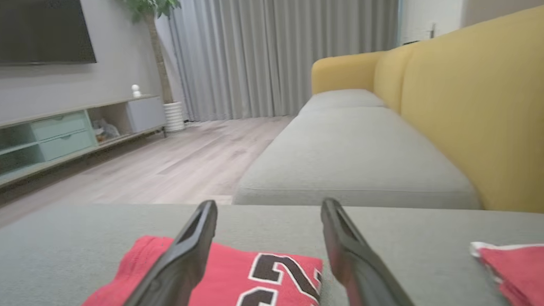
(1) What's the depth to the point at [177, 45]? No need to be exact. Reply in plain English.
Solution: The camera sees the point at [177, 45] at a depth of 3.8 meters.
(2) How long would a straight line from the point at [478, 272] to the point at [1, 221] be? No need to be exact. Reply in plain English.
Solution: The point at [478, 272] and the point at [1, 221] are 2.1 meters apart.
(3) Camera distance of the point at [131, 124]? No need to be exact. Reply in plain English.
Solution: The distance from the camera to the point at [131, 124] comes out to 2.6 meters.
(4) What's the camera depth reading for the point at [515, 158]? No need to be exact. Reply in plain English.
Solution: The camera sees the point at [515, 158] at a depth of 0.5 meters.
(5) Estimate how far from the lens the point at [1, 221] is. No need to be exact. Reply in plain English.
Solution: Along the camera's viewing axis, the point at [1, 221] is 1.3 meters out.
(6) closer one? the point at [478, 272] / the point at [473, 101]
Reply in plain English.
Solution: In the depth comparison of the point at [478, 272] and the point at [473, 101], the closer one is the point at [478, 272].
